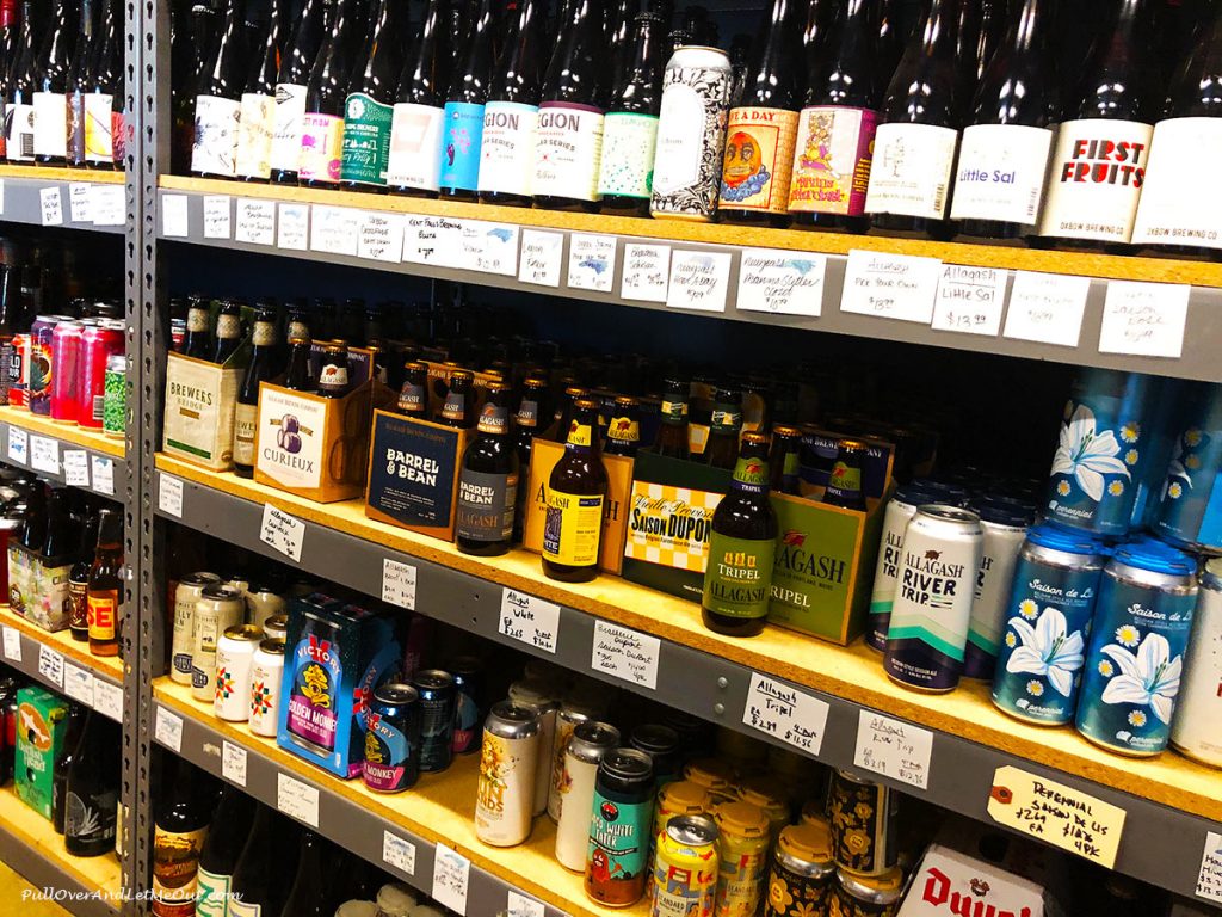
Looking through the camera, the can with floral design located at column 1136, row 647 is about 39.5 inches away.
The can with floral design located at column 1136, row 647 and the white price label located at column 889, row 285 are 13.5 inches apart.
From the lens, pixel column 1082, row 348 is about 38.6 inches away.
